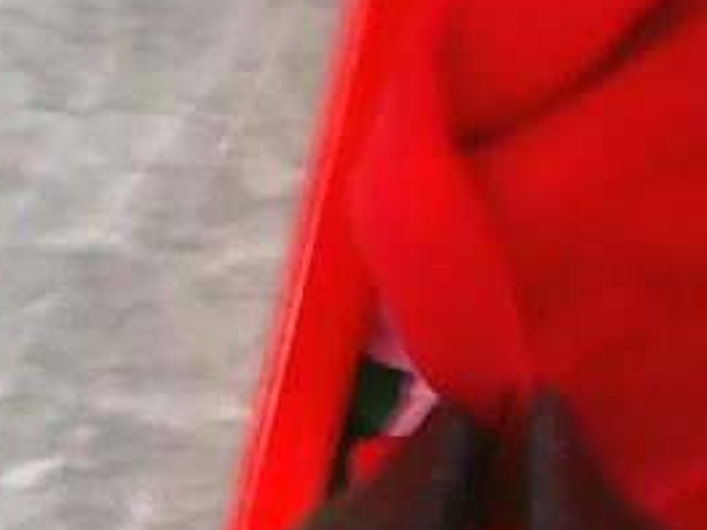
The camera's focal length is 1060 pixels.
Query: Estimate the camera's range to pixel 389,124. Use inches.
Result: 5.2 in
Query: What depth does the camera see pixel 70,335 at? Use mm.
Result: 249 mm
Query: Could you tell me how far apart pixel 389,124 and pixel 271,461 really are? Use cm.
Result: 7.1 cm
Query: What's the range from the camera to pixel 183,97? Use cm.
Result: 23.8 cm
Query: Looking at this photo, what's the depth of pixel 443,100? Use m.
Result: 0.138 m
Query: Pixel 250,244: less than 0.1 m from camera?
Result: no
